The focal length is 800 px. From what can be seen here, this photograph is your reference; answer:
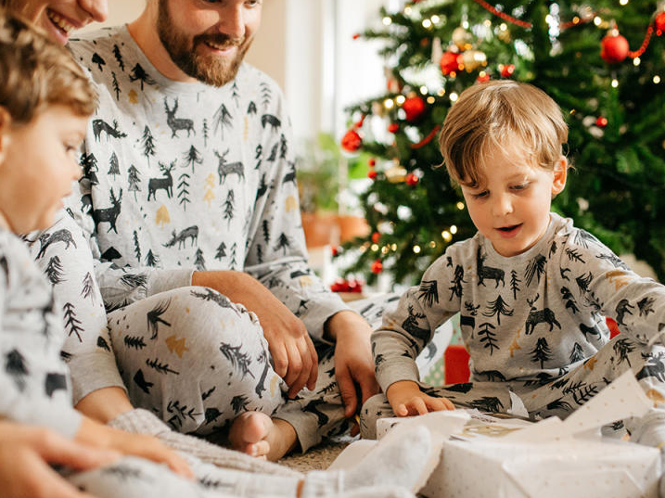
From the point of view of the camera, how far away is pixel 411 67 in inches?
94.9

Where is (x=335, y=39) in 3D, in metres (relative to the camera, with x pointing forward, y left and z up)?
(5.63, -0.02, 1.47)

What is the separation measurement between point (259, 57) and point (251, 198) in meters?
4.78

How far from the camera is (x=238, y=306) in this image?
1.21 metres

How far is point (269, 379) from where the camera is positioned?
4.13ft

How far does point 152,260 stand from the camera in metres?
1.50

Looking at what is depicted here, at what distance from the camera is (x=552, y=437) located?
1020 mm

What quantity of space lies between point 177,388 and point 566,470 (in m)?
0.56

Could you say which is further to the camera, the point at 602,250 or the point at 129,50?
the point at 129,50

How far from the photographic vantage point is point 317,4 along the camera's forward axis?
570cm

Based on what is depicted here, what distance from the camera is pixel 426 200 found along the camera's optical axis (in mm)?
2171

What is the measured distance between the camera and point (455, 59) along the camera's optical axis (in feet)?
6.84

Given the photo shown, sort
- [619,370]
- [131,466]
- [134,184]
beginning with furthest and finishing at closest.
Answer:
[134,184], [619,370], [131,466]

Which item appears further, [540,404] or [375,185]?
[375,185]

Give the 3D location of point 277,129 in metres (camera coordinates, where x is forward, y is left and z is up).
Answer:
(1.74, 0.12, 0.26)

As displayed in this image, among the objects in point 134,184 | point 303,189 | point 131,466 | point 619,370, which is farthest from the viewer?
point 303,189

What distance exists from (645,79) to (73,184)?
5.00ft

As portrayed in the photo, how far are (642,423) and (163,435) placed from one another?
664mm

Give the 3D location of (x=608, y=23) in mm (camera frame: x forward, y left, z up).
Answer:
(2102, -722, 589)

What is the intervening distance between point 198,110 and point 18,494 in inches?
41.0

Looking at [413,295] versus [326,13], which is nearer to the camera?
[413,295]

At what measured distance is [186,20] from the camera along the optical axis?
1500 millimetres

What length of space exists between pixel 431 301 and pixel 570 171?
0.70 metres
